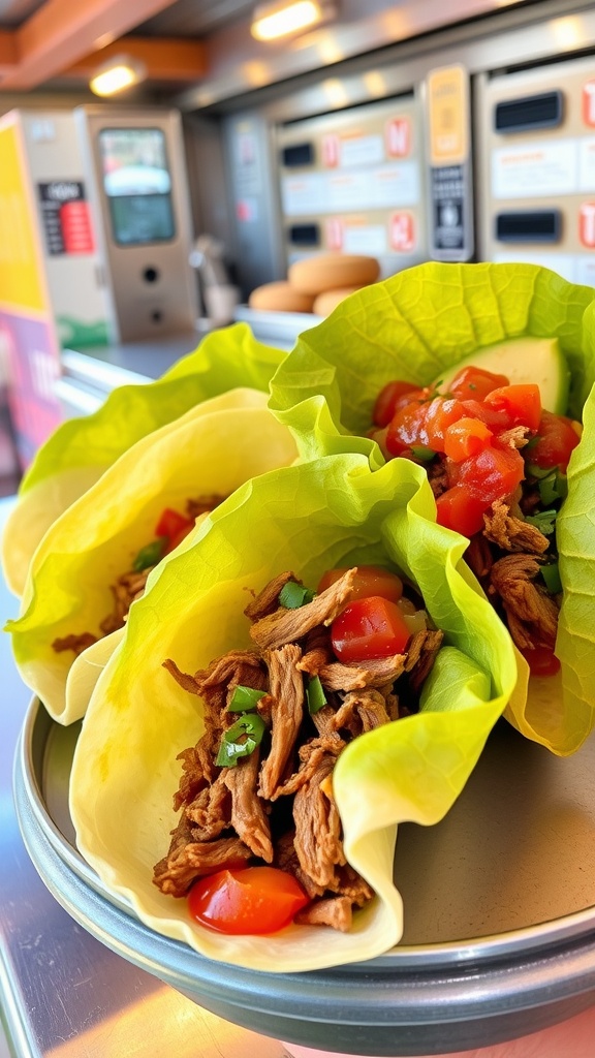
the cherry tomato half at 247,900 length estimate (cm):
3.3
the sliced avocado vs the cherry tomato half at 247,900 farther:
sliced avocado
